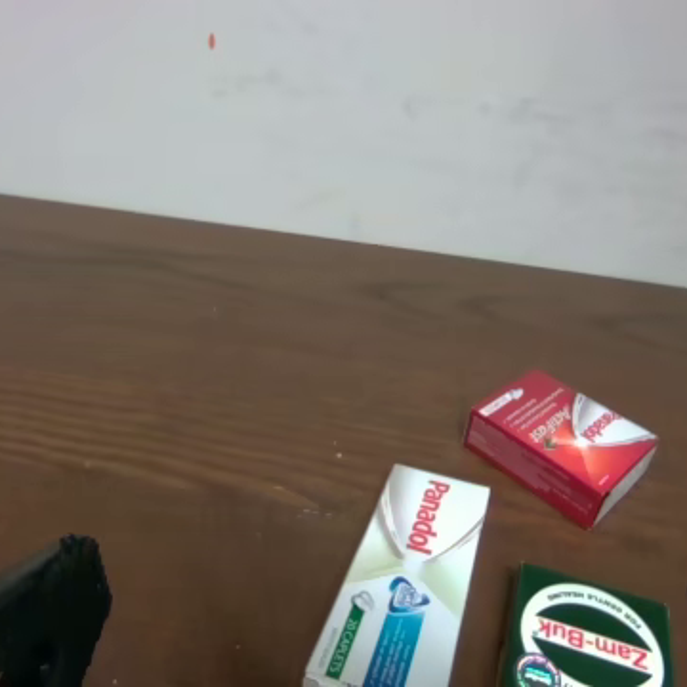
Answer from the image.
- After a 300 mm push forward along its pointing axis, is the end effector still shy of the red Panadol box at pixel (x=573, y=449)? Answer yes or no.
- No
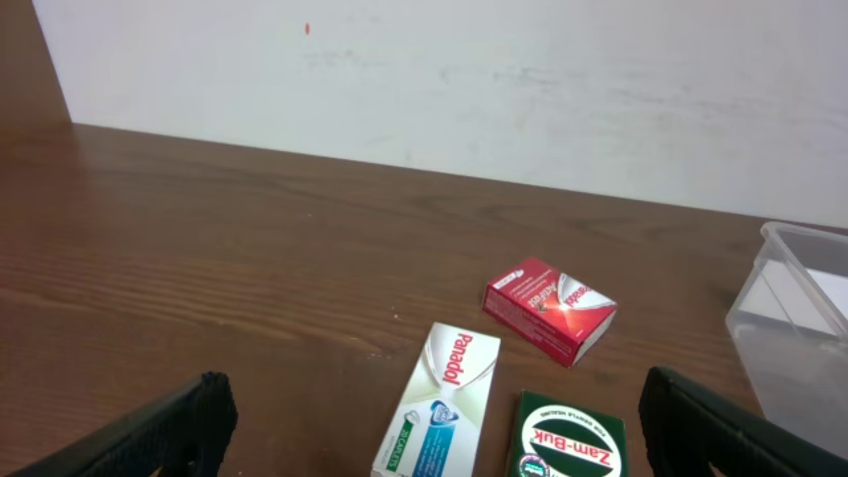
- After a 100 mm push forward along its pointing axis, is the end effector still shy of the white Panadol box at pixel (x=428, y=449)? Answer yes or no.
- No
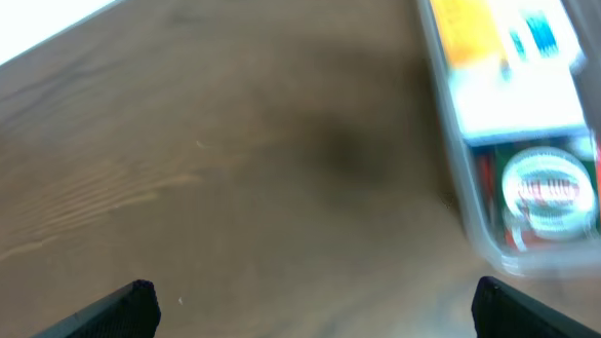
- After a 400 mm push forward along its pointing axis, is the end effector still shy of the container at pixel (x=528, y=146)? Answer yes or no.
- No
